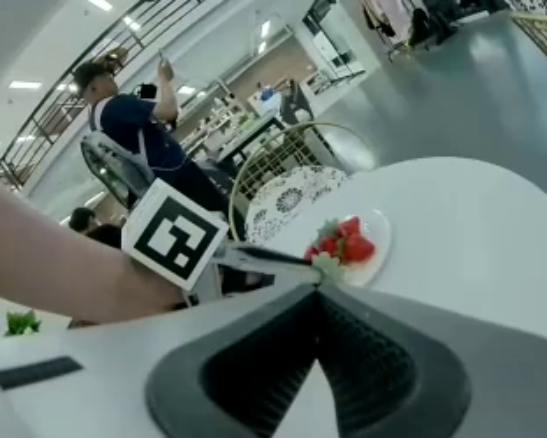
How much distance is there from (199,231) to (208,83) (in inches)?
229.39

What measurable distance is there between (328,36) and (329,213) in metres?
6.07

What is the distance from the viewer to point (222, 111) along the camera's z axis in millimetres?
4836

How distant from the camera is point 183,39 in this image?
3.75m

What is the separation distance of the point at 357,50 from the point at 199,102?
138.01 inches

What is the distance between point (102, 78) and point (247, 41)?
4710mm

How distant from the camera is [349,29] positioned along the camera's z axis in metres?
4.19

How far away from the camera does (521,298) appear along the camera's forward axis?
0.15m

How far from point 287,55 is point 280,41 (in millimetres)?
362

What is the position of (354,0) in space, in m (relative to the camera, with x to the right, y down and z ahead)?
(1.339, -3.879, 3.576)

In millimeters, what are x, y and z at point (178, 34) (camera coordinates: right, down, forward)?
(-1678, -2891, 3636)

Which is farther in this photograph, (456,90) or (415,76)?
(415,76)

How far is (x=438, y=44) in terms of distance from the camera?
277.8 cm

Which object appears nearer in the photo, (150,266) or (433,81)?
(150,266)

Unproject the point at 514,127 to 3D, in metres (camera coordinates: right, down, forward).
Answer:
(1.452, -0.494, 1.136)

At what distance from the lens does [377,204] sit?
1.188ft

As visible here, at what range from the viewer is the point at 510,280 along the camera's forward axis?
0.530 ft

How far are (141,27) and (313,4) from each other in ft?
11.98

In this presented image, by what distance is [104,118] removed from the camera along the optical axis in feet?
3.85

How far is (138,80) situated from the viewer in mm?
3950

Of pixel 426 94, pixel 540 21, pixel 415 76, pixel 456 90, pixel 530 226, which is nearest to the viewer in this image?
pixel 530 226

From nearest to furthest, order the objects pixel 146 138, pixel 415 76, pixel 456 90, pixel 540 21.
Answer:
pixel 540 21
pixel 146 138
pixel 456 90
pixel 415 76

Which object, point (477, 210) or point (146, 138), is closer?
point (477, 210)
